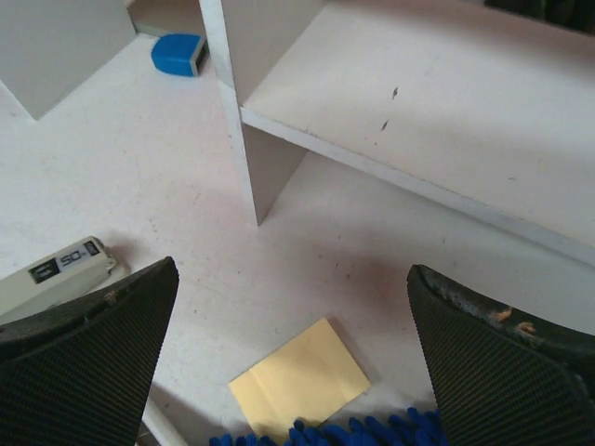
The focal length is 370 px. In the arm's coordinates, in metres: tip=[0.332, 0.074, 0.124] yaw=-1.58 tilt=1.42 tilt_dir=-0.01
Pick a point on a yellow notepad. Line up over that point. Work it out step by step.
Yellow notepad: pixel (310, 376)
Spot straight below the gripper: (292, 338)
Gap right in the image ≈ 0.012 m
Gap up in the image ≈ -0.023 m
Image right, in the arm's axes = (cos(yaw), sin(yaw)) = (cos(-1.58), sin(-1.58)) = (-0.009, -1.000)
Image up, in the arm's axes = (-sin(yaw), cos(yaw)) = (1.000, -0.009)
Move = gap right × image right + gap up × image up = 0.012 × (-0.009, -1.000) + (-0.023) × (1.000, -0.009) = (-0.023, -0.012) m
Goal = tip + move = (0.332, 0.074) + (-0.023, -0.012) = (0.309, 0.062) m
Length of the move = √((-0.023)² + (-0.012)²) = 0.026 m
Lined up before the move (within 0.02 m)? 0.026 ≥ 0.02, so no
